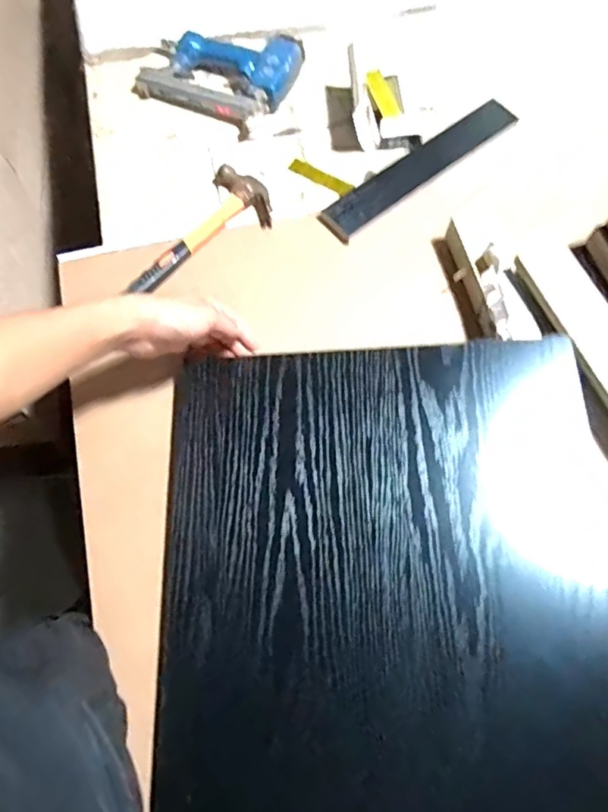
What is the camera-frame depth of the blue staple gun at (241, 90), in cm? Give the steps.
Opposite edges: (133, 84), (294, 84)
Physical size across the view ≈ 21.5 cm
Size in pixels = 294 − 133 = 161 px
Focal length ≈ 580 px
Depth = focal length × physical size / size in pixels = 580 × 21.5 / 161 = 77.5 cm
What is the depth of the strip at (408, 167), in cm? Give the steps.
Opposite edges: (330, 230), (503, 106)
Physical size across the view ≈ 26.6 cm
Size in pixels = √((503 − 330)² + (230 − 106)²) = 213 px
Depth = focal length × physical size / size in pixels = 580 × 26.6 / 213 = 72.4 cm
